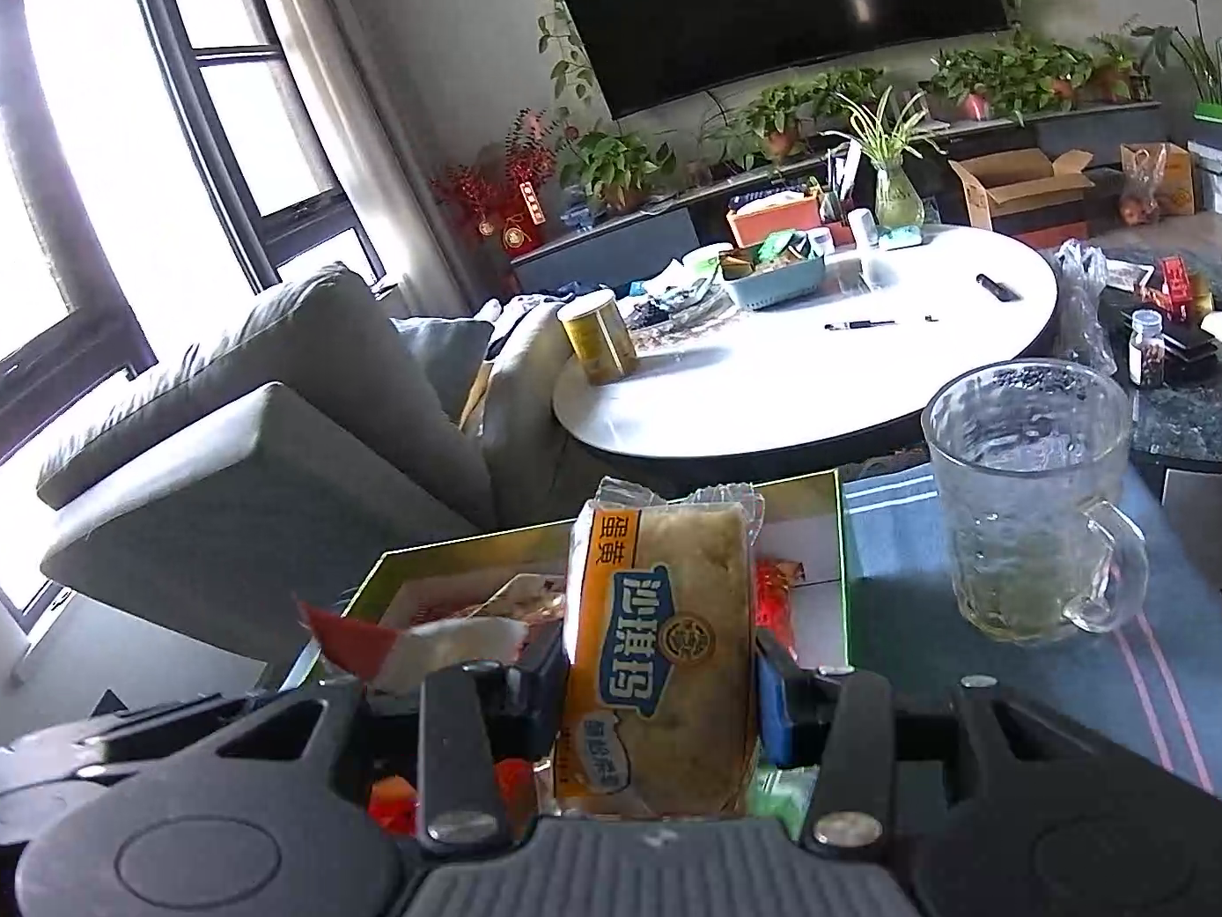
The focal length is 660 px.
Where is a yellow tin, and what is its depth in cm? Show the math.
Position in the image: (599, 337)
Opposite edges: (582, 296), (615, 379)
Apparent span = √((615 − 582)² + (379 − 296)²) = 89 px
Actual span ≈ 12.4 cm
Distance = focal length × actual span ÷ apparent span = 660 × 12.4 ÷ 89 = 92.0 cm
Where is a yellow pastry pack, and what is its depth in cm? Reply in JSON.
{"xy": [660, 654], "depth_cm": 11.2}
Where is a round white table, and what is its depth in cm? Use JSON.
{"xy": [826, 373], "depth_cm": 69.0}
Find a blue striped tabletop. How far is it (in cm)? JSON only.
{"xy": [1178, 690], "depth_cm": 18.2}
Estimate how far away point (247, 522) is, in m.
0.51
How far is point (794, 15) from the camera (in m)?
1.79
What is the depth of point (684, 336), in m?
0.94
